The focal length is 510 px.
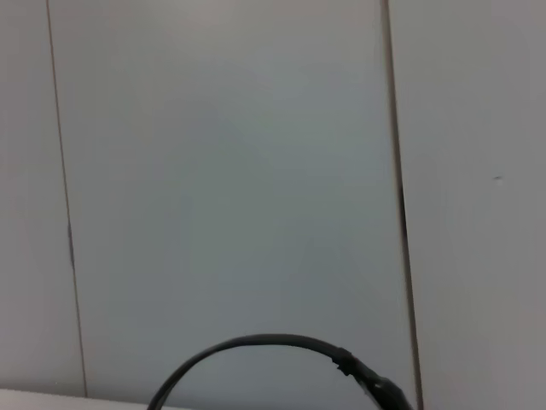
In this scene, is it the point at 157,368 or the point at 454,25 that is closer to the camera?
the point at 454,25

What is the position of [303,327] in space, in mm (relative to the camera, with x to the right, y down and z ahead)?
(23, 115, 491)

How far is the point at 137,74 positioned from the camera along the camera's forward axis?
0.559 metres

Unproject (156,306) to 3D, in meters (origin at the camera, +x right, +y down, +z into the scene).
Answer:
(-0.133, 0.109, 0.565)

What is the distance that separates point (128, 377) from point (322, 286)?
26.4 cm

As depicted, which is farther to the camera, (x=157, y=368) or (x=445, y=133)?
(x=157, y=368)

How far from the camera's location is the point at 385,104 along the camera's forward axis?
0.447 metres

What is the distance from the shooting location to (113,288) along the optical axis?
59.1 centimetres

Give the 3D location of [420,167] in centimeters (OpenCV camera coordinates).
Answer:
(11.9, -3.2, 43.8)

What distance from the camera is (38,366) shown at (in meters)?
0.642

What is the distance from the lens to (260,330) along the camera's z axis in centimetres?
51.0

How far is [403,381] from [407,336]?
3.9cm

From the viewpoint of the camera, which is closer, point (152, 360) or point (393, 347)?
point (393, 347)

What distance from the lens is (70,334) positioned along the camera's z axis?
2.035 ft

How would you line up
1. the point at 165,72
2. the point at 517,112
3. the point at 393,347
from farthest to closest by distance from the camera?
the point at 165,72 → the point at 393,347 → the point at 517,112

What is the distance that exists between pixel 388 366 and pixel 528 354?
113 mm

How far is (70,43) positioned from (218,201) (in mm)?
262

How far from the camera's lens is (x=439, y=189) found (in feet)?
1.418

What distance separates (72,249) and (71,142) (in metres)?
0.126

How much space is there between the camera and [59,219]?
61.8cm

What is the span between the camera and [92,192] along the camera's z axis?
0.597 metres

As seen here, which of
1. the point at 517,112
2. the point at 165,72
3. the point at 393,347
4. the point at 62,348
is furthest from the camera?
the point at 62,348

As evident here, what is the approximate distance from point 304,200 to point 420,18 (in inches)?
7.23
